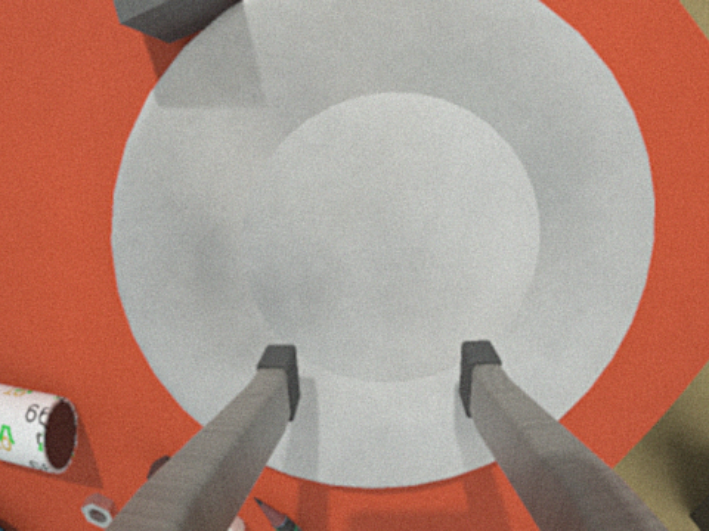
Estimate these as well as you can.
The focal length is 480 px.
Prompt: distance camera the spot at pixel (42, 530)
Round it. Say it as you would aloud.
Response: twenty-one centimetres

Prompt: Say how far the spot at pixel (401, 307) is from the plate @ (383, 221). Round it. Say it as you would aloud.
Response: three centimetres

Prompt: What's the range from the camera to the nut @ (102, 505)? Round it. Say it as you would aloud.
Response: nineteen centimetres

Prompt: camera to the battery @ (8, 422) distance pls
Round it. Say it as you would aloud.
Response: fifteen centimetres

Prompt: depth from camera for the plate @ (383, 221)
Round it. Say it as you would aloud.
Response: sixteen centimetres

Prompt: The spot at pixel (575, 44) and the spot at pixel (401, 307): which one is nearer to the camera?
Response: the spot at pixel (575, 44)

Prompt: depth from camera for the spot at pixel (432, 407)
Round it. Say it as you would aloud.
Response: eighteen centimetres

